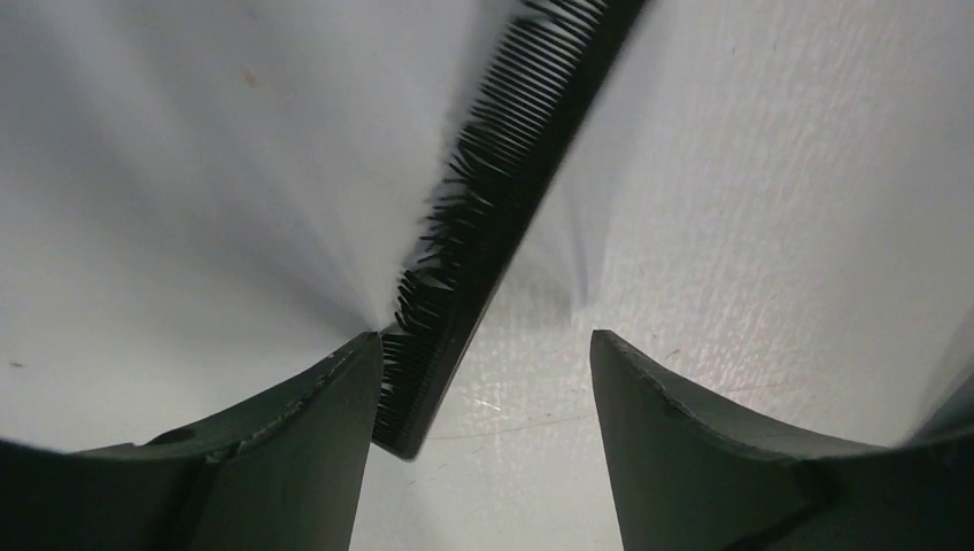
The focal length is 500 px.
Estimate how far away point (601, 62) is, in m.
0.108
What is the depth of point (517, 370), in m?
0.170
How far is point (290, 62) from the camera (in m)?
0.100
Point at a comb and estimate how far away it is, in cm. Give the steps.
Pixel: (482, 218)
Endpoints: (437, 185), (527, 231)
Size in the image = sqrt((527 - 437)**2 + (231 - 185)**2) = 101 px
Physical size ~ 2.7 cm
Distance = focal length * physical size / size in the image = 500 * 2.7 / 101 = 13.4 cm
